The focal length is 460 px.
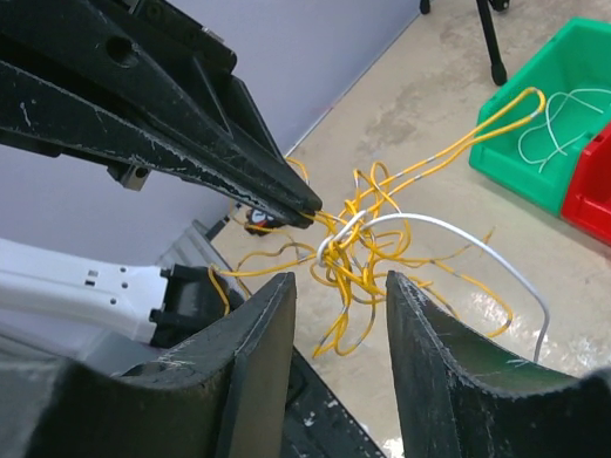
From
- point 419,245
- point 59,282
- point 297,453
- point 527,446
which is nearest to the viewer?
point 527,446

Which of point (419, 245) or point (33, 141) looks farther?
point (419, 245)

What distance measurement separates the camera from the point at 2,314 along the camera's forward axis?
2.197ft

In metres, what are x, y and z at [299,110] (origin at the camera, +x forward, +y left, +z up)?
(0.798, 0.009, 0.204)

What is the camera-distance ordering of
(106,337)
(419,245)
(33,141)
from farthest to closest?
1. (106,337)
2. (419,245)
3. (33,141)

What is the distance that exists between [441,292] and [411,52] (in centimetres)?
42.9

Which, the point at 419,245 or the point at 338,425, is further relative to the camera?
the point at 419,245

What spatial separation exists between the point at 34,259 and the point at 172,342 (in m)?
0.143

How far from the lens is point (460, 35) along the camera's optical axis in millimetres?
671

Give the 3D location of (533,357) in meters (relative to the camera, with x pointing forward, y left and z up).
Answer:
(0.383, -0.196, -0.112)

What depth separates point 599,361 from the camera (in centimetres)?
35.2

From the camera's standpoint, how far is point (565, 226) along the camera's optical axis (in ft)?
1.400

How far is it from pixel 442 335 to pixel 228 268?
613 millimetres

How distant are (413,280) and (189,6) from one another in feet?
1.579

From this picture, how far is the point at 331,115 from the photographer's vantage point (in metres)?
0.745

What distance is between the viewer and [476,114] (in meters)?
0.569

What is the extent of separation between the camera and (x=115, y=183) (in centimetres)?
69.9

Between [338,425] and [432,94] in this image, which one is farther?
[432,94]

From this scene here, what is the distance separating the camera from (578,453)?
0.034 meters

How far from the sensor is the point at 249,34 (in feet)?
2.299

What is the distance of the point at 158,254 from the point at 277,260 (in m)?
0.251

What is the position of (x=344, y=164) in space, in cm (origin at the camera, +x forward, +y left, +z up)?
(66.3, -5.6, 9.3)

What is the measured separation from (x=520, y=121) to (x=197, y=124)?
404 millimetres
